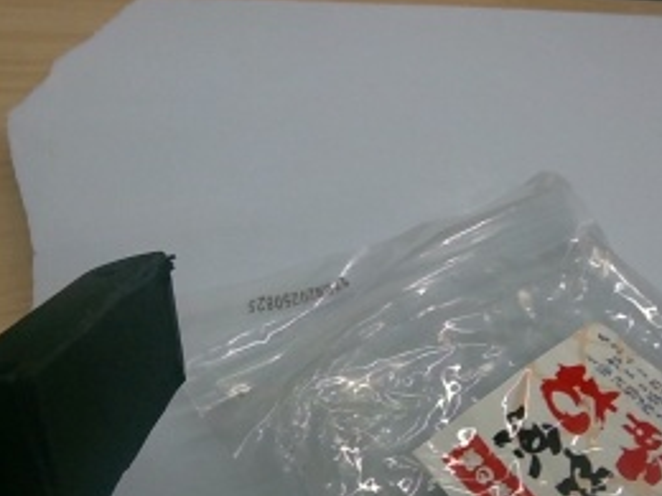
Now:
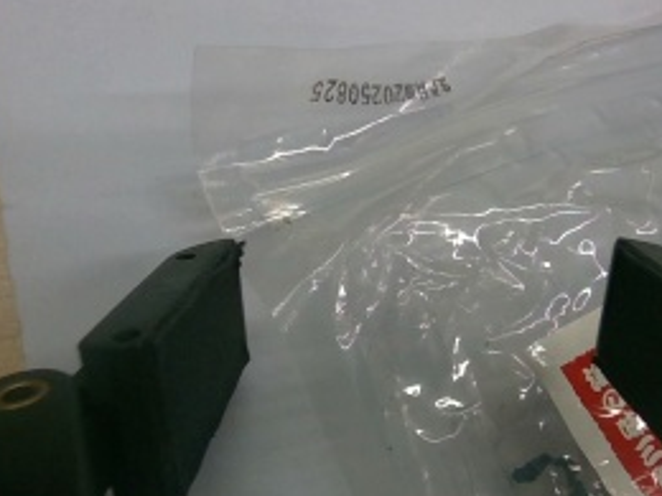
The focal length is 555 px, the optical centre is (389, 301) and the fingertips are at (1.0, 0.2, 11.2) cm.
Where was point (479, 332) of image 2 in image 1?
[379, 446]
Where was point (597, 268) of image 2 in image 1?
[461, 387]
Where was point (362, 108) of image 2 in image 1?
[287, 309]
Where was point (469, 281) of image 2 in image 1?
[366, 411]
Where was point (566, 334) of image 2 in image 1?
[444, 434]
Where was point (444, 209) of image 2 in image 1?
[343, 367]
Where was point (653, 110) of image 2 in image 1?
[495, 269]
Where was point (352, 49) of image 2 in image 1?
[273, 275]
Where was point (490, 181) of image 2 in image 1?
[376, 342]
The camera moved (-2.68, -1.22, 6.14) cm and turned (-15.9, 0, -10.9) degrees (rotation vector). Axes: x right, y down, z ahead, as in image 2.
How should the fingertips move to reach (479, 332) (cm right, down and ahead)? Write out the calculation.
Match in image 1: (379, 446)
Lens distortion: small
With the camera's turn undone = (379, 446) rotated by (15.9, 0, 10.9) degrees = (367, 285)
Shift in x = 367 − 479 = -112 px
Pixels from centre = 367 − 389 = -22 px
Depth = (focal length × move right − pixels from centre × move ahead) / shift = (555 × (-2.68) − (-22) × 6.14) / (-112) = (-1487.4 − (-135.08)) / (-112) = -1352.32 / (-112) = 12.1 cm
Right of the camera = (x − centre x) × depth / focal length = (479 − 389) × 12.1 / 555 = 2.0 cm
Down from the camera = (y − centre y) × depth / focal length = (332 − 301) × 12.1 / 555 = 0.7 cm
From the fingertips = (right, down, depth) − fingertips = (2.0, 0.7, 12.1) − (1.0, 0.2, 11.2) = (1.0, 0.5, 0.9) cm
Between the fingers? maybe
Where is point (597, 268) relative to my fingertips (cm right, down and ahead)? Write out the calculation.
Match in image 1: (461, 387)
Lens distortion: small
With the camera's turn undone = (461, 387) rotated by (15.9, 0, 10.9) degrees = (458, 245)
Shift in x = 458 − 597 = -139 px
Pixels from centre = 458 − 389 = 69 px
Depth = (focal length × move right − pixels from centre × move ahead) / shift = (555 × (-2.68) − 69 × 6.14) / (-139) = (-1487.4 − 423.66) / (-139) = -1911.06 / (-139) = 13.7 cm
Right of the camera = (x − centre x) × depth / focal length = (597 − 389) × 13.7 / 555 = 5.1 cm
Down from the camera = (y − centre y) × depth / focal length = (268 − 301) × 13.7 / 555 = -0.8 cm
From the fingertips = (right, down, depth) − fingertips = (5.1, -0.8, 13.7) − (1.0, 0.2, 11.2) = (4.1, -1.0, 2.5) cm
Between the fingers? no
